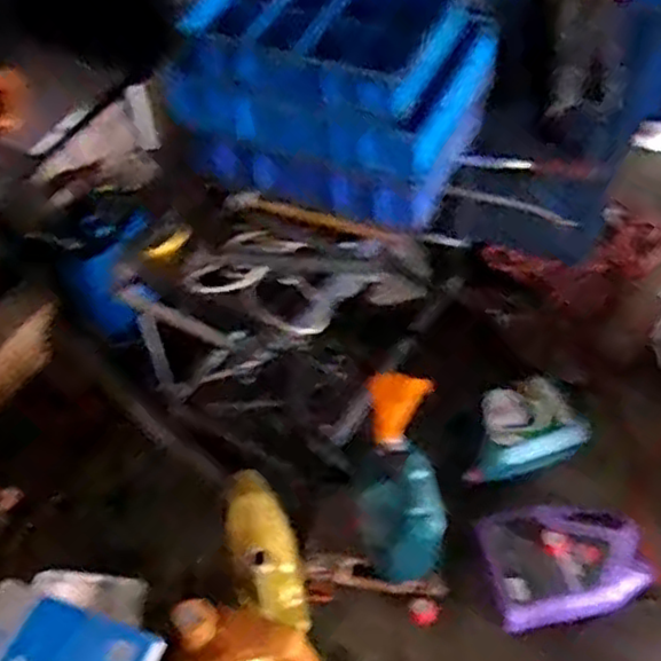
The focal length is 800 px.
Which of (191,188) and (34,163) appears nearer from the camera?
(34,163)

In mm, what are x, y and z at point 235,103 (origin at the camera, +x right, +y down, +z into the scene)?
(-153, -366, 1293)

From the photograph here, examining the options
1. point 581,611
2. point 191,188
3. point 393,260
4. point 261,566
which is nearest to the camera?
point 261,566

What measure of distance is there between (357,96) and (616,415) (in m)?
0.975

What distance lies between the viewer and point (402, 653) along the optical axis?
1412 millimetres

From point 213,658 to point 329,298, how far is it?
0.586 metres

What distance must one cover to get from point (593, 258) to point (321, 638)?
120.9 cm

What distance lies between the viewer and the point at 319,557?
1479 mm

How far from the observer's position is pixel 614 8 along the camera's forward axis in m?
1.388

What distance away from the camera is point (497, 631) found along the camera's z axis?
139.3 centimetres

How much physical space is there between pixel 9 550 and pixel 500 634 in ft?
3.230

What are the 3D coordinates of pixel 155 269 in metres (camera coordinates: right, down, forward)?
(-0.288, -0.100, 1.313)

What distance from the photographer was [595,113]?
1448 mm

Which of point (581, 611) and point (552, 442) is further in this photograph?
point (552, 442)

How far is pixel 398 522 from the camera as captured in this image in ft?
4.218

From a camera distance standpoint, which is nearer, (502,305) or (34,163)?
(34,163)

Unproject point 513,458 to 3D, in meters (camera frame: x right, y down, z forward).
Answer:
(0.354, 0.248, 1.531)

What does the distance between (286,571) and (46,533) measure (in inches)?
23.95

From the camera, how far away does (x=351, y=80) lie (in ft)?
3.785

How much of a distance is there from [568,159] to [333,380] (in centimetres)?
62.4

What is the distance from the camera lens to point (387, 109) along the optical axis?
1.150 metres

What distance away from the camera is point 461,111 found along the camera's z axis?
1245 mm

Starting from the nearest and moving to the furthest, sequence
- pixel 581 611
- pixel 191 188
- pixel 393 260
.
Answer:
pixel 581 611 < pixel 191 188 < pixel 393 260
